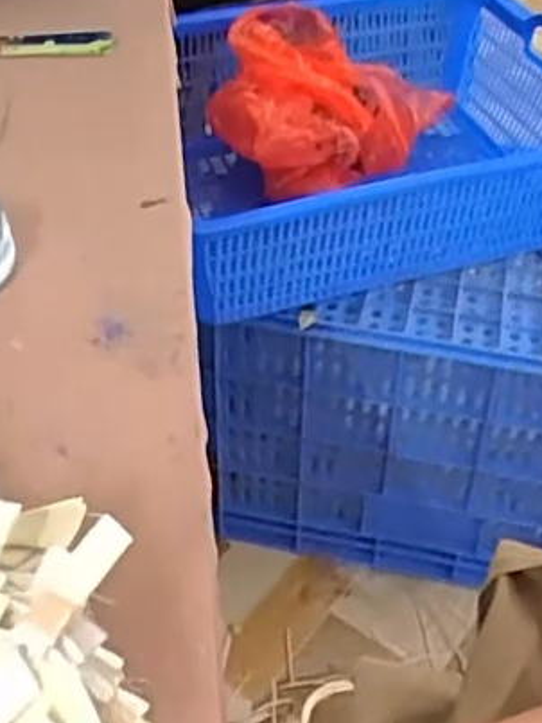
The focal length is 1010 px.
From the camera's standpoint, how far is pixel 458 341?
3.307 feet

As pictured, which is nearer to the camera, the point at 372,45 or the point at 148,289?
the point at 148,289

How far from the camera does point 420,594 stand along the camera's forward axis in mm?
1224

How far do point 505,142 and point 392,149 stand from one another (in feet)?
0.64

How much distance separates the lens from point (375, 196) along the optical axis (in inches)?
35.39

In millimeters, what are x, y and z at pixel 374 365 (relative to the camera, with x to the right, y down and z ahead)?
(105, 3, 1027)

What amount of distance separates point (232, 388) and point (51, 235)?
21.43 inches

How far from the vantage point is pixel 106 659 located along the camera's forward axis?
39.8 cm

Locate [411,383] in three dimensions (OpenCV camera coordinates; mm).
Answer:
(145, 21, 1040)

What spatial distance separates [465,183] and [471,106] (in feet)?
1.10

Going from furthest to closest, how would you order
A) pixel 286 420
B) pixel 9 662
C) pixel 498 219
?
pixel 286 420 > pixel 498 219 > pixel 9 662

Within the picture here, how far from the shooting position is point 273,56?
1066 millimetres

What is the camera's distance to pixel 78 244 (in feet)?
1.91

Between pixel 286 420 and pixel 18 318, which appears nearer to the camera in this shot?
pixel 18 318

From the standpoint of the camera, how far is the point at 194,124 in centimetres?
121.9

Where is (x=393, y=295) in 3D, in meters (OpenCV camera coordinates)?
(0.127, -0.069, 1.033)

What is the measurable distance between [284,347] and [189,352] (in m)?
0.52

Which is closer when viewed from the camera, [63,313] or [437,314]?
[63,313]

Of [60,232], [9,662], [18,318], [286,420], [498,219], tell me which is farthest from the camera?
[286,420]

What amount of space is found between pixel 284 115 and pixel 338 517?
0.48 meters

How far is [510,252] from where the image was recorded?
1068mm

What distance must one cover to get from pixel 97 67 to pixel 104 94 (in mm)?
31

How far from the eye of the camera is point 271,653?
3.919ft
